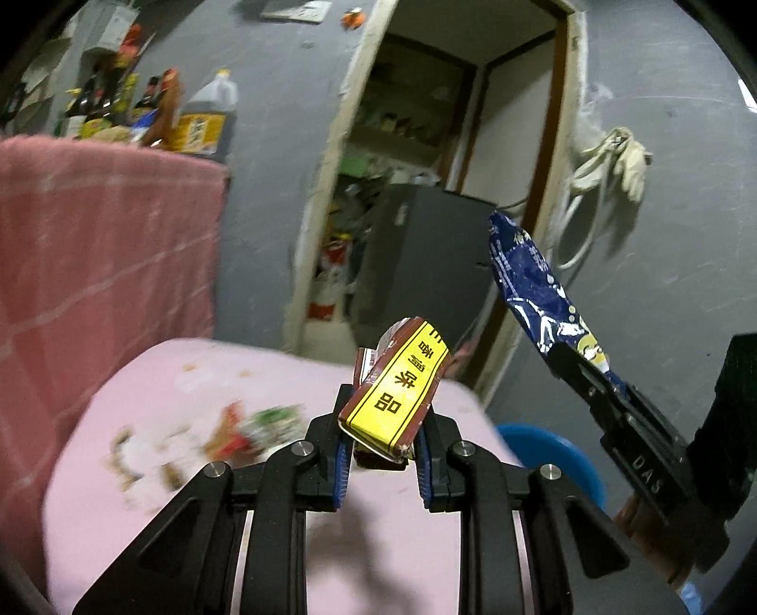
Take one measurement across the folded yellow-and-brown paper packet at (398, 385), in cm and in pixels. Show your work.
Real span ≈ 2.1 cm
Opposite edges: (369, 370), (431, 403)
Span in the image = √((431 - 369)² + (403 - 370)²) = 70 px
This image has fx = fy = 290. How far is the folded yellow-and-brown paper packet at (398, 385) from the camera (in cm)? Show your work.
Depth = focal length · real span / span in the image = 290 · 2.1 / 70 = 8.7 cm
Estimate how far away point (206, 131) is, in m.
0.44
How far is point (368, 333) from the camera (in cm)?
135.9
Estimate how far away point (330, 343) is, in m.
1.50
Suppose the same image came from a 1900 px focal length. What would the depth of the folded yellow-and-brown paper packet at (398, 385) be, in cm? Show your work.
Depth = focal length · real span / span in the image = 1900 · 2.1 / 70 = 57.0 cm
